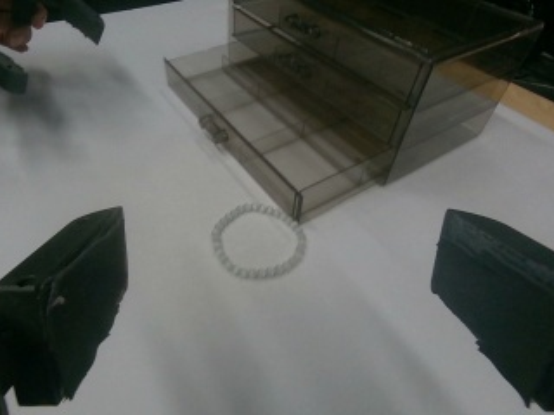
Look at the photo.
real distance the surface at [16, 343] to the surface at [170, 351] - 15.5 centimetres
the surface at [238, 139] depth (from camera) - 29.5 centimetres
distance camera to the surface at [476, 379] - 21.1 centimetres
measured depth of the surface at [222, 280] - 23.7 centimetres
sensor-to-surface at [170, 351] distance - 20.3 centimetres
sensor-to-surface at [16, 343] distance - 6.0 centimetres
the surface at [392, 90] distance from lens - 26.8 centimetres
